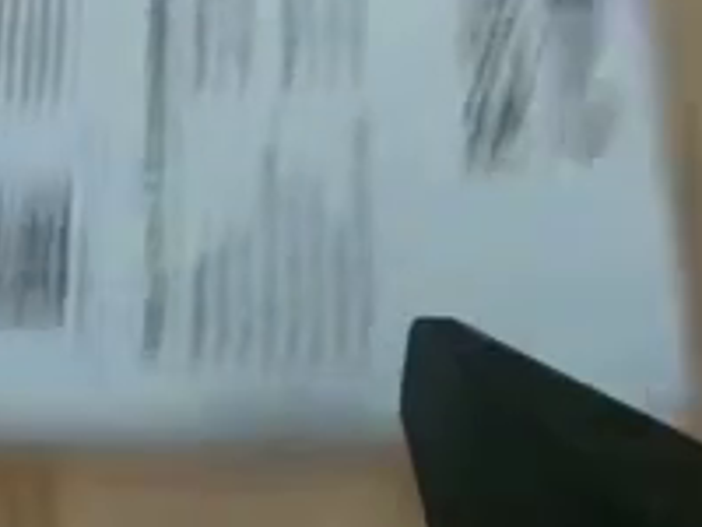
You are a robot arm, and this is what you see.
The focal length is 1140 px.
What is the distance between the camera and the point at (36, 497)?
13.9 cm.
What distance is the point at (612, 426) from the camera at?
8.7 cm.
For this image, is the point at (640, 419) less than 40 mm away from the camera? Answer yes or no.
No.
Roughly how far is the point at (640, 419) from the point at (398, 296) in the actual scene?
5.1 cm.
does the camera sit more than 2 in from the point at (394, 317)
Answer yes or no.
Yes.
